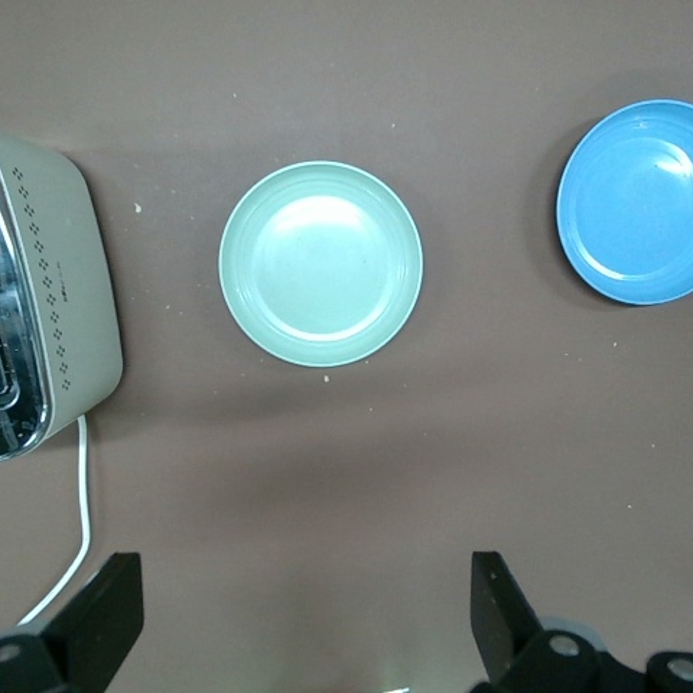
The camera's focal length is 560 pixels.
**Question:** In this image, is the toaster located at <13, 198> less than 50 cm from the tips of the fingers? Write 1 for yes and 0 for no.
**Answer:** 1

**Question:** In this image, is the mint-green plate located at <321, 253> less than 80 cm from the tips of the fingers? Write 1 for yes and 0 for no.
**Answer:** 1

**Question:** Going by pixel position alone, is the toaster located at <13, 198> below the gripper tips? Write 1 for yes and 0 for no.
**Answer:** 0

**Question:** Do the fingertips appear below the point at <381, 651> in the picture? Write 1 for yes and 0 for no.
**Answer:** 0

